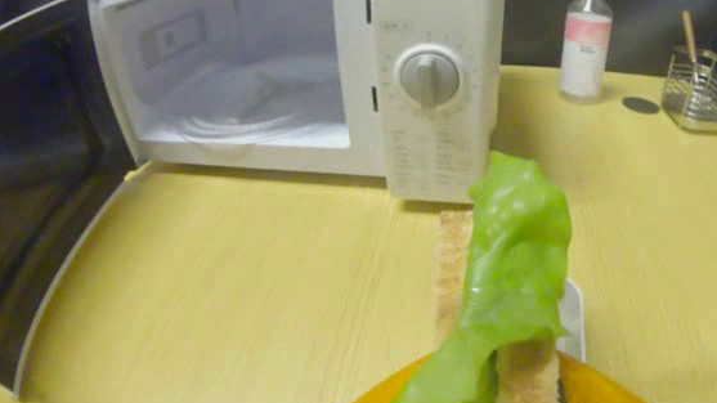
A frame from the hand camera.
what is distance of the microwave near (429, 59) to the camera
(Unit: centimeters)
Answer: Roughly 25.6 cm.
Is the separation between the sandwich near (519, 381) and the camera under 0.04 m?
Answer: No.
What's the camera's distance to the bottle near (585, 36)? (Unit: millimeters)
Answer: Approximately 433 mm.
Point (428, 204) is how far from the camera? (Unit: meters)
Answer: Close to 0.371 m.
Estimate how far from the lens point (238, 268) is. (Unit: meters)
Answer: That's 0.339 m.
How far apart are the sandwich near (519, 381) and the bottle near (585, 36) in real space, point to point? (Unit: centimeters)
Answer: About 51.3 cm apart.
